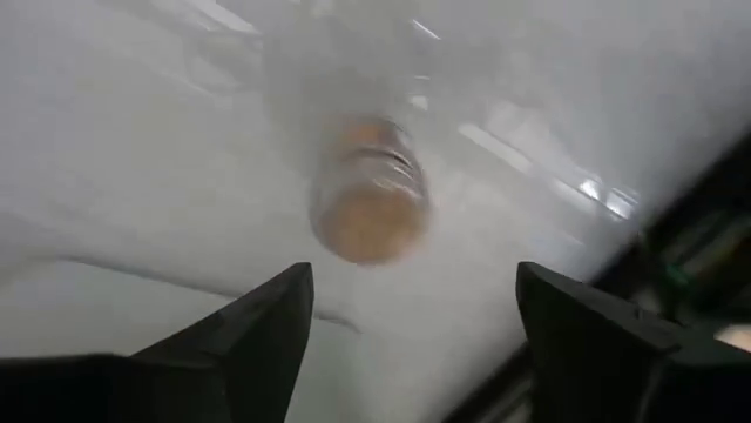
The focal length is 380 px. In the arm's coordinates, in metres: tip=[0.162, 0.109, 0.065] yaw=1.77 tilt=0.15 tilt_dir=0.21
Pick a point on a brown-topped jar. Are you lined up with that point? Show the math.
Brown-topped jar: pixel (366, 202)
Spot straight below the gripper: (411, 230)
Offset right in the image ≈ -0.015 m
Offset up in the image ≈ 0.011 m
Image right, in the arm's axes = (cos(yaw), sin(yaw)) = (cos(1.77), sin(1.77)) = (-0.198, 0.980)
Image up, in the arm's axes = (-sin(yaw), cos(yaw)) = (-0.980, -0.198)
Move = offset right × image right + offset up × image up = -0.015 × (-0.198, 0.980) + 0.011 × (-0.980, -0.198) = (-0.008, -0.017) m
New position = tip + move = (0.162, 0.109) + (-0.008, -0.017) = (0.154, 0.092) m
Distance to move = √((-0.008)² + (-0.017)²) = 0.019 m
Lined up (within 0.02 m)? 0.019 < 0.02, so yes
